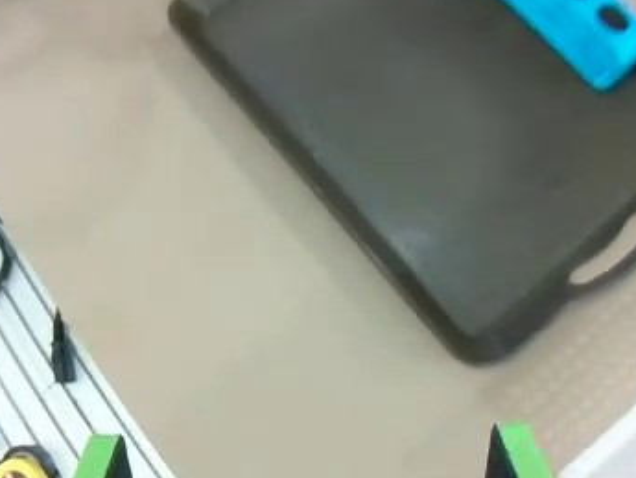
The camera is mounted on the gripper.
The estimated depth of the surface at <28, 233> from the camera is 53 centimeters.
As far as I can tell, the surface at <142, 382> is 49 centimeters from the camera.
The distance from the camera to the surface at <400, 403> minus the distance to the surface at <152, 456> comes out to -14 centimeters.
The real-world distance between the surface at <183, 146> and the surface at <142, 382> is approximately 19 centimeters.
